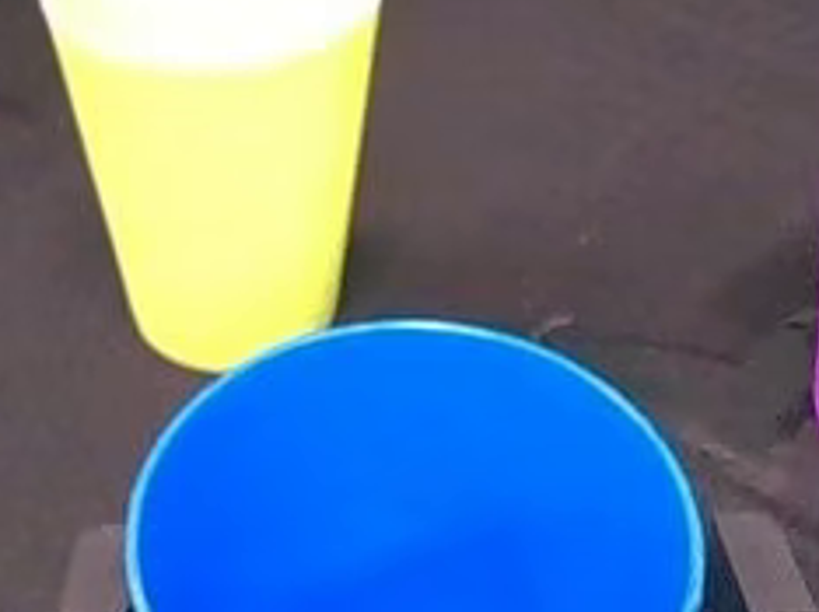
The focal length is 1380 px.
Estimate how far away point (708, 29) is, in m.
0.396
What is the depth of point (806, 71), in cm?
37.8
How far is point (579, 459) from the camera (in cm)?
17.6
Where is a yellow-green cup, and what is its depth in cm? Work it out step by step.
Location: (211, 19)
Edge pixels: (90, 164), (369, 83)
Size in pixels = √((369 - 90)² + (164 - 83)²) = 291 px
True size ≈ 5.5 cm
Depth = focal length × true size / size in pixels = 1380 × 5.5 / 291 = 26.1 cm
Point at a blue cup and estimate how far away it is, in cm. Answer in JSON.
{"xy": [414, 550], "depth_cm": 19.8}
